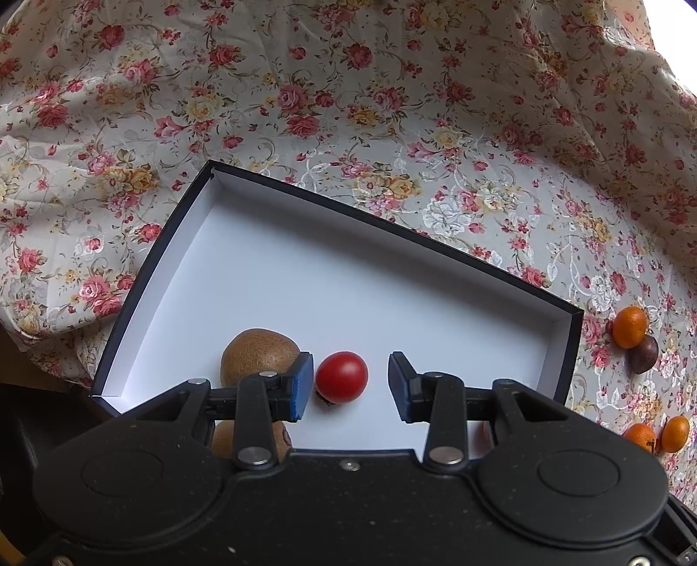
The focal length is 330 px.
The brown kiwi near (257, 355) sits 0.184 m from the camera.
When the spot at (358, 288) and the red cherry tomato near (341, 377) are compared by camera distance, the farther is the spot at (358, 288).
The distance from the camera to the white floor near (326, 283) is 0.241 m.
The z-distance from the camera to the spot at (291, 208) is 0.246 m.
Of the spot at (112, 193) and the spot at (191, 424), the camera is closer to the spot at (191, 424).
